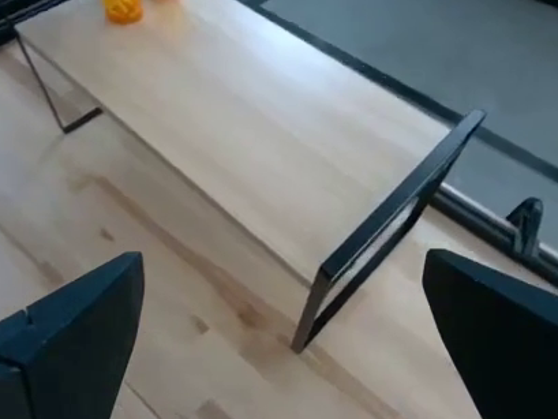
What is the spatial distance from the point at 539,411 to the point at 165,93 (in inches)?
14.60

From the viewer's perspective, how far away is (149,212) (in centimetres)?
48.8

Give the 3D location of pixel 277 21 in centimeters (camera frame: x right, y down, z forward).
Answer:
(-0.9, -88.2, 205.6)

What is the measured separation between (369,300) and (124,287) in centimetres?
39.2

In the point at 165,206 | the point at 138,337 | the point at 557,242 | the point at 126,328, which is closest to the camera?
the point at 126,328

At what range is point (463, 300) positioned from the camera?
3.67 inches

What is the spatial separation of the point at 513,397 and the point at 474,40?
91.29 inches

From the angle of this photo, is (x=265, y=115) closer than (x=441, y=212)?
Yes

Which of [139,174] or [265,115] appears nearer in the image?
[265,115]

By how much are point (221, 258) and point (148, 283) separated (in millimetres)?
79

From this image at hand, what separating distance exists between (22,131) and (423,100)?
1.627 m

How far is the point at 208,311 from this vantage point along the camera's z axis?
0.434 meters

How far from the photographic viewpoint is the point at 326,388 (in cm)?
40.6

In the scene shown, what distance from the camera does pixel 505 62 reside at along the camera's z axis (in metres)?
2.004

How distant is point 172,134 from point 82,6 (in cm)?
20.9

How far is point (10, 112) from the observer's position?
548mm

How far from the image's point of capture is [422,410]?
40.4 cm

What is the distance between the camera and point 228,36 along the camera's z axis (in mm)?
437

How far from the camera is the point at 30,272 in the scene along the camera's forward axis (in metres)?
0.438

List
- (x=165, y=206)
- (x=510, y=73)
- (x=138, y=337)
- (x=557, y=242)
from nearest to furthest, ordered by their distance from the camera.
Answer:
(x=138, y=337) → (x=165, y=206) → (x=557, y=242) → (x=510, y=73)

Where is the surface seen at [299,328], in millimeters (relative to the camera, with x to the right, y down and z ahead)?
(16, 97, 367)

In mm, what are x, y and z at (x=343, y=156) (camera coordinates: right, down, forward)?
(51, -44, 365)
